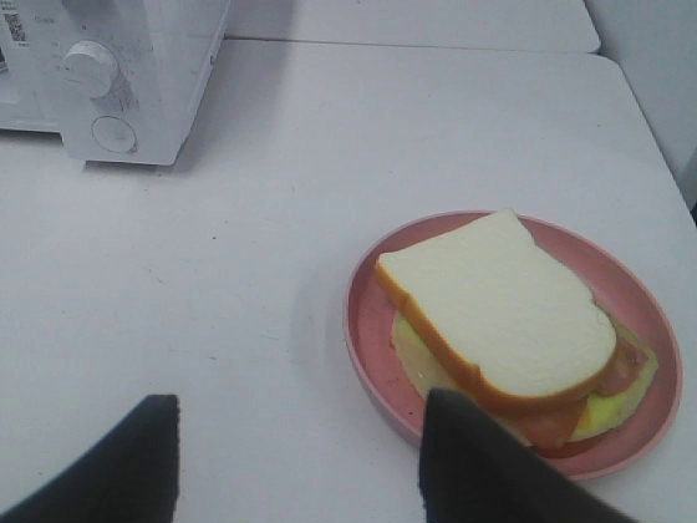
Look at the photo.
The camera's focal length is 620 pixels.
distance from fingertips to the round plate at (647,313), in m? The round plate at (647,313) is 0.368 metres away.
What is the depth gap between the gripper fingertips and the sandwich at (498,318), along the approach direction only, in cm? About 22.8 centimetres.
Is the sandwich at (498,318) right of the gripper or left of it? Should be right.
